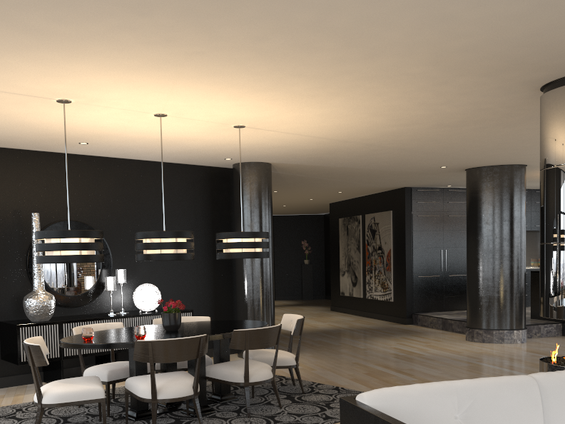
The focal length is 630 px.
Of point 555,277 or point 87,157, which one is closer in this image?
point 555,277

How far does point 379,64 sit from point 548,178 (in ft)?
5.58

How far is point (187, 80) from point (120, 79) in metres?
0.49

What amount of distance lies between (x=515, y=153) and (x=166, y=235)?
5348 mm

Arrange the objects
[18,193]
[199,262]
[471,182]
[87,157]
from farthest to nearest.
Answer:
[471,182], [199,262], [87,157], [18,193]

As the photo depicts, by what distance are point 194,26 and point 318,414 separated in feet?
11.2

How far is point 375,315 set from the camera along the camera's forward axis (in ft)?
44.8

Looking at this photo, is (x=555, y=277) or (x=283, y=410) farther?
(x=283, y=410)

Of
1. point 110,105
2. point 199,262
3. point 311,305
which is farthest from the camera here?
point 311,305

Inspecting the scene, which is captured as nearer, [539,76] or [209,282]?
[539,76]

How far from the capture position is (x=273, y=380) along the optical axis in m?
5.68

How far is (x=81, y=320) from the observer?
7039 mm

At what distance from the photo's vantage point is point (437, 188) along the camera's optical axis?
42.3 ft

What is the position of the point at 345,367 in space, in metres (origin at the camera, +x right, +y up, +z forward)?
(0.80, -1.96, 7.80)

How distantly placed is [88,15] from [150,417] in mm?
3431

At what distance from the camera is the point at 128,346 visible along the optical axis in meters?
4.96

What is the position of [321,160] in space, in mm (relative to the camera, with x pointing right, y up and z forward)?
(538, 695, 8918)

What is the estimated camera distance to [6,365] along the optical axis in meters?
7.01

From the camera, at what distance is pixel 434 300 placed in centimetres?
1267

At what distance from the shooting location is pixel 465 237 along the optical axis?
42.7 ft

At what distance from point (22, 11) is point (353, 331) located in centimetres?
915

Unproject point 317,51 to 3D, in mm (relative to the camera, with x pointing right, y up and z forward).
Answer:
(220, 1014, 4206)

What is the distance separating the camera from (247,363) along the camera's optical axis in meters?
5.42
